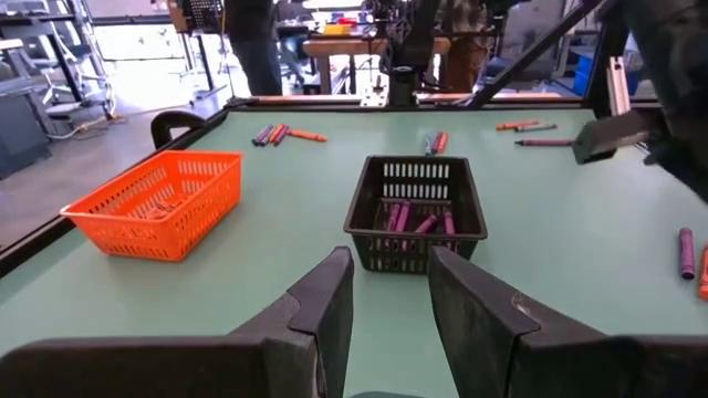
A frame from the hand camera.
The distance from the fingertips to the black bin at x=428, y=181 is 32 centimeters.
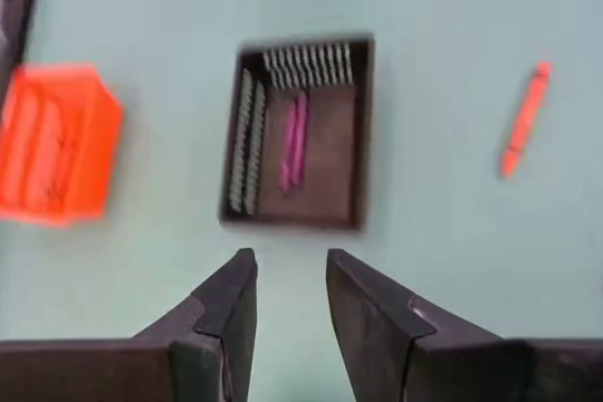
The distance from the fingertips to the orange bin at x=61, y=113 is 39 centimeters.
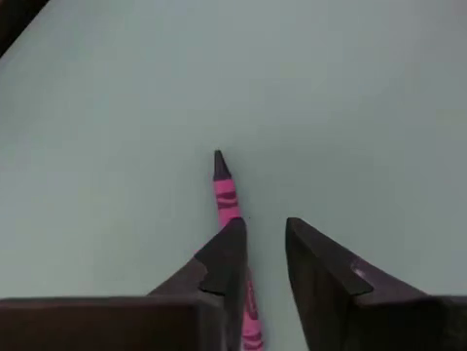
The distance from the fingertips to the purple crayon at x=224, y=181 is 4 centimeters.
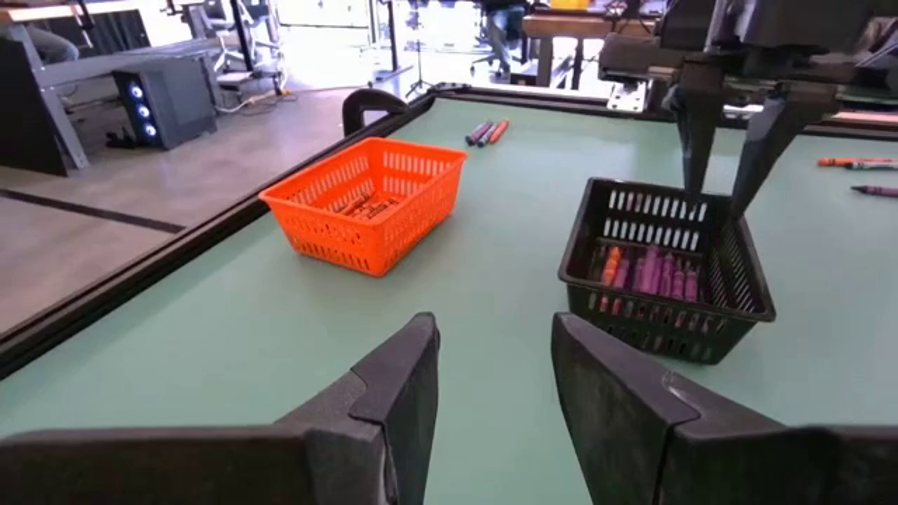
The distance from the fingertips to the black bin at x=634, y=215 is 33 centimeters.
